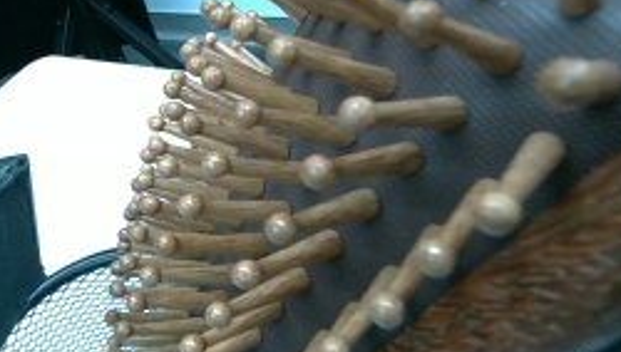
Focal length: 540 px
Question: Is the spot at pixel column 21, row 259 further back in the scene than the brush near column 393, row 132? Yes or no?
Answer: yes

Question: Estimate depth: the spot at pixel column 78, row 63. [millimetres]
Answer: 486

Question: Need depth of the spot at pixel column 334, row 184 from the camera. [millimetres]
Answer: 57

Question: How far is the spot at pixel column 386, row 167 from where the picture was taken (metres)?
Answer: 0.050

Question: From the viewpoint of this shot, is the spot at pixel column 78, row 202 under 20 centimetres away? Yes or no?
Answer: no

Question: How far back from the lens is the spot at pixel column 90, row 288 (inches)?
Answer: 6.4

